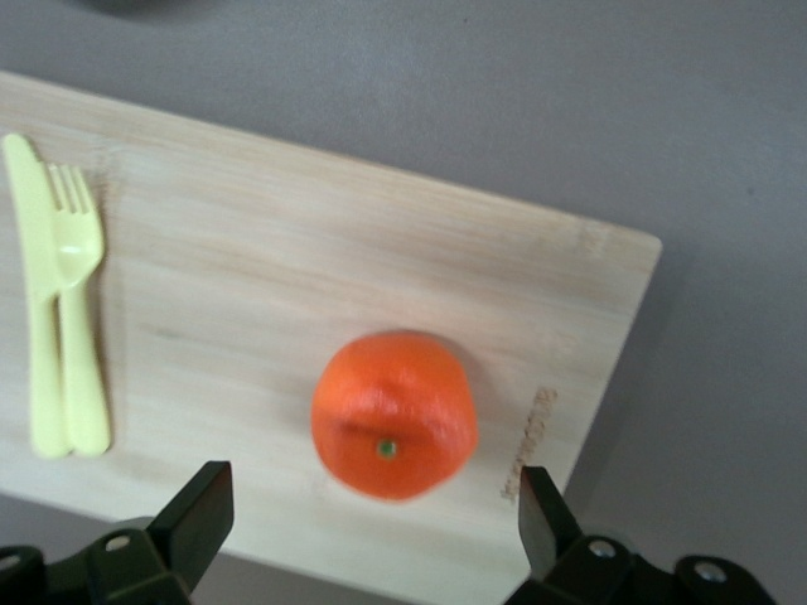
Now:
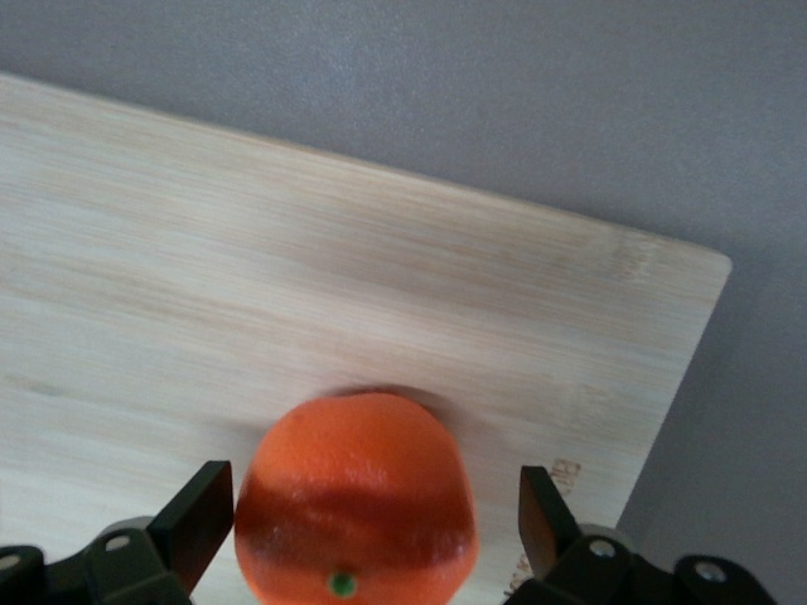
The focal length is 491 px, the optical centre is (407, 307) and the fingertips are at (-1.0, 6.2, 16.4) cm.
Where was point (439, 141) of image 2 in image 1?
[455, 156]
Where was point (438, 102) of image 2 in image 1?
[455, 129]
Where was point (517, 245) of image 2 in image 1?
[510, 230]
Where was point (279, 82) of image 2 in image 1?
[342, 114]
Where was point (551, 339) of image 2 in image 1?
[534, 298]
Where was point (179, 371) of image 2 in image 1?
[265, 320]
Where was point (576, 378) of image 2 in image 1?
[553, 327]
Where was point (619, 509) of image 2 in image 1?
[586, 428]
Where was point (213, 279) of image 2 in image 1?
[294, 253]
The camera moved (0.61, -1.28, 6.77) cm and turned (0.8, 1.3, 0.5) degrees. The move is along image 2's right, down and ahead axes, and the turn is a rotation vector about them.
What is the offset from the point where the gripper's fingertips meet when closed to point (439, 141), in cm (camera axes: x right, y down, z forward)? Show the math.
Match in image 1: (455, 156)
Lens distortion: small
Corrected for the turn = (455, 156) rotated by (-0.8, -1.3, -0.5) degrees = (442, 163)
Parallax in y = 163 - 141 = 22 px
Pixels from centre = 163 - 307 = -144 px
Depth = (focal length × move down - pixels from centre × move ahead) / parallax = (491 × (-1.28) - (-144) × 6.77) / 22 = (-628.48 - (-974.88)) / 22 = 346.4 / 22 = 15.7 cm
Right of the camera = (x - centre x) × depth / focal length = (439 - 407) × 15.7 / 491 = 1.0 cm
Down from the camera = (y - centre y) × depth / focal length = (141 - 307) × 15.7 / 491 = -5.3 cm
From the fingertips = (right, down, depth) - fingertips = (1.0, -5.3, 15.7) - (-1.0, 6.2, 16.4) = (2.0, -11.5, -0.7) cm
Between the fingers? no
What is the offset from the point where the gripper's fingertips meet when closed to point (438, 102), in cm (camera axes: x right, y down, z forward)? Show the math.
Match in image 1: (455, 129)
Lens distortion: small
Corrected for the turn = (455, 129) rotated by (-0.8, -1.3, -0.5) degrees = (442, 137)
Parallax in y = 137 - 102 = 35 px
Pixels from centre = 137 - 307 = -170 px
Depth = (focal length × move down - pixels from centre × move ahead) / parallax = (491 × (-1.28) - (-170) × 6.77) / 35 = (-628.48 - (-1150.9)) / 35 = 522.42 / 35 = 14.9 cm
Right of the camera = (x - centre x) × depth / focal length = (438 - 407) × 14.9 / 491 = 0.9 cm
Down from the camera = (y - centre y) × depth / focal length = (102 - 307) × 14.9 / 491 = -6.2 cm
From the fingertips = (right, down, depth) - fingertips = (0.9, -6.2, 14.9) - (-1.0, 6.2, 16.4) = (1.9, -12.4, -1.5) cm
Between the fingers? no
